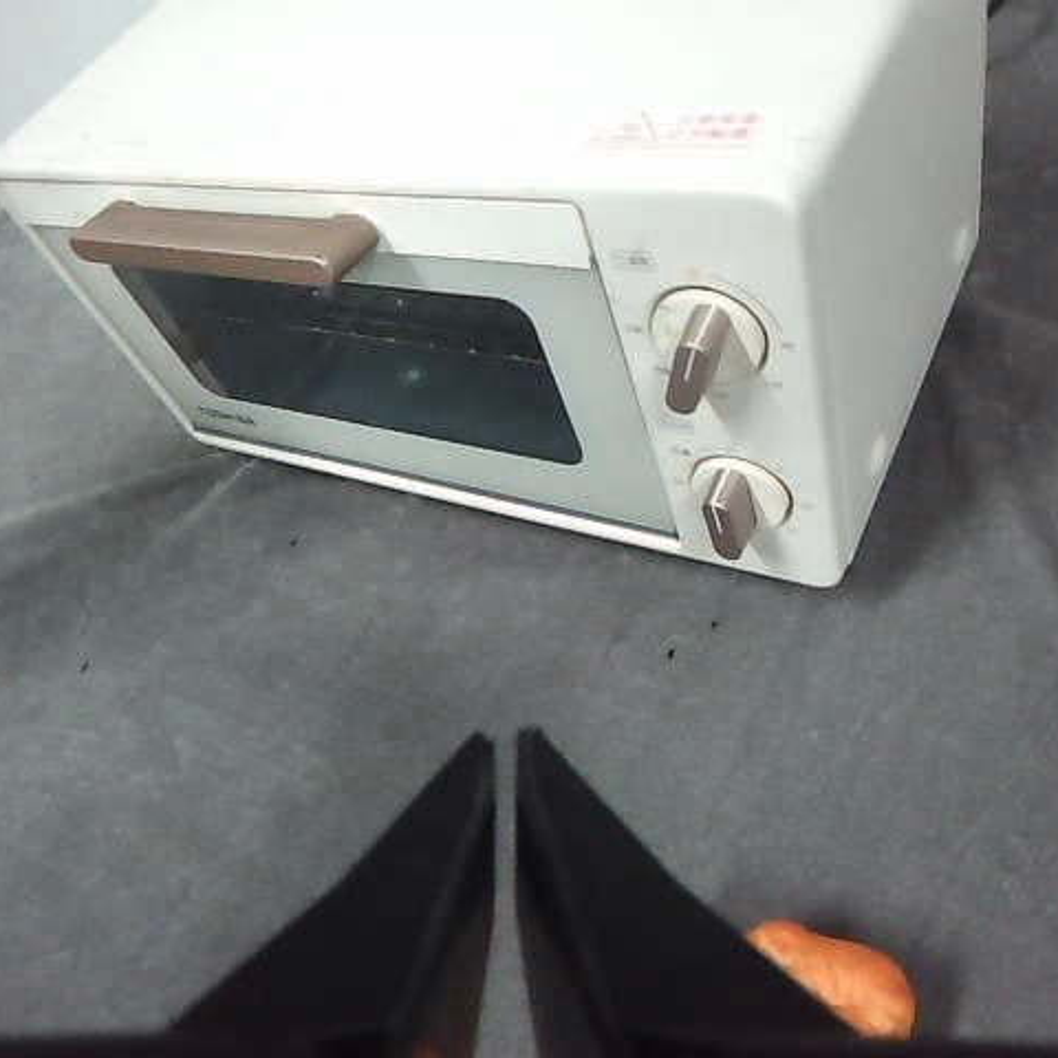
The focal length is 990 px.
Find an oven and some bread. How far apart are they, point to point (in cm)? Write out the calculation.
Oven: at (505, 265), depth ≈ 31.6 cm
Bread: at (836, 977), depth ≈ 29.7 cm
Gap in the image plane ≈ 23.8 cm
Depth gap = 31.6 - 29.7 = 1.9 cm
Straight-line distance = √(gap in the image plane² + depth gap²) = √(23.8² + 1.9²) = 23.9 cm
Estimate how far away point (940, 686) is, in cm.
36.7
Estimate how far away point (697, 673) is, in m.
0.401
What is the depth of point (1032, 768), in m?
0.340
